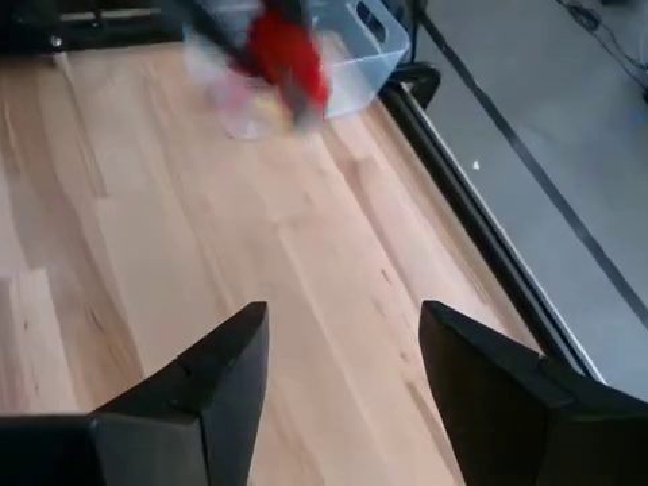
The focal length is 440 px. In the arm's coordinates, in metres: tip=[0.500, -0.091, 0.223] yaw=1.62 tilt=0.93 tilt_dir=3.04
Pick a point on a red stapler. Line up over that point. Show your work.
Red stapler: at (281, 56)
Where the gripper would land: (259, 442)
Gap right in the image ≈ -0.022 m (measured parallel to the ground, though from here the point appears right of the landing spot)
Gap up in the image ≈ 0.089 m
Image right, in the arm's axes = (cos(yaw), sin(yaw)) = (cos(1.62), sin(1.62)) = (-0.049, 0.999)
Image up, in the arm's axes = (-sin(yaw), cos(yaw)) = (-0.999, -0.049)
Move = gap right × image right + gap up × image up = -0.022 × (-0.049, 0.999) + 0.089 × (-0.999, -0.049) = (-0.088, -0.026) m
Goal = tip + move = (0.500, -0.091) + (-0.088, -0.026) = (0.412, -0.117) m
Length of the move = √((-0.088)² + (-0.026)²) = 0.092 m
Lined up to begin with (within 0.02 m)? 0.092 ≥ 0.02, so no
